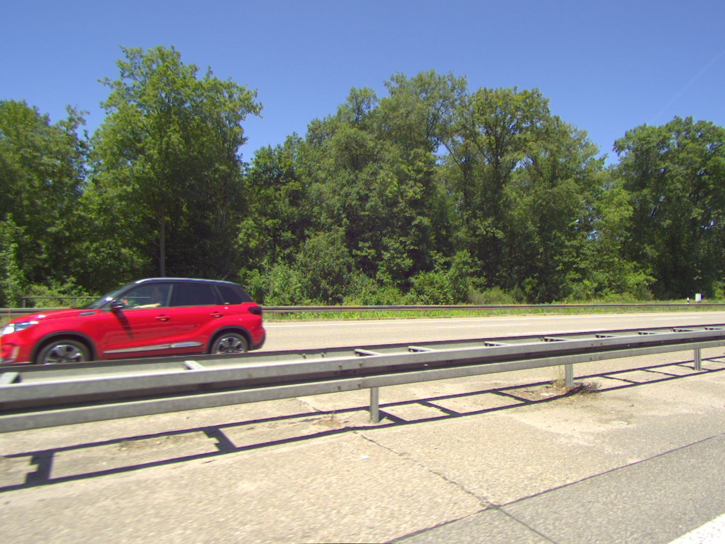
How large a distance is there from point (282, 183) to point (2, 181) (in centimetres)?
2575

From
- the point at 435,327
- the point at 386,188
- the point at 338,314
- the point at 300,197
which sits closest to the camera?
the point at 338,314

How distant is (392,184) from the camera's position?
4769 cm

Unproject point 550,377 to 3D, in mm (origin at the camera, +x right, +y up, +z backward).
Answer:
(2804, -1509, -6712)

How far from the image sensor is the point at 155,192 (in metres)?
40.3

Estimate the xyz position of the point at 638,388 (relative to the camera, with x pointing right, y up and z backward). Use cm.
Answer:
(411, -167, -674)

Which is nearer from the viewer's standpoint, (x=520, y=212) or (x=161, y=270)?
(x=161, y=270)

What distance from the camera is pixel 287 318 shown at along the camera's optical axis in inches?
334

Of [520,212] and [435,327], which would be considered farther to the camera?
[520,212]

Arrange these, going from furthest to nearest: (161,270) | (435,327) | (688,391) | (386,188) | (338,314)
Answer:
(386,188), (161,270), (435,327), (338,314), (688,391)

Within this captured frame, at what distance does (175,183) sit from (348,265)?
19574 millimetres

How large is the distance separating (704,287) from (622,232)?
2015 cm

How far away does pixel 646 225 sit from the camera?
71.7 m

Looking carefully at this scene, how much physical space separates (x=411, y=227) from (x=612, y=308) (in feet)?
64.7

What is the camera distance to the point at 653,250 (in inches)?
2759

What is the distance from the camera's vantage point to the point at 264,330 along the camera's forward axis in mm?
8226

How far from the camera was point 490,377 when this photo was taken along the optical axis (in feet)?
24.0

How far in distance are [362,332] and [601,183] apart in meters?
78.0

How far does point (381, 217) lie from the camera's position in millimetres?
56138

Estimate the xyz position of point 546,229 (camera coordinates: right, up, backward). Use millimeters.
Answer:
(22982, 5120, -56539)

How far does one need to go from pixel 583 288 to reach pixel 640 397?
202 ft

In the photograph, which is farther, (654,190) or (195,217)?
(654,190)

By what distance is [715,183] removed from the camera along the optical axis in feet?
227
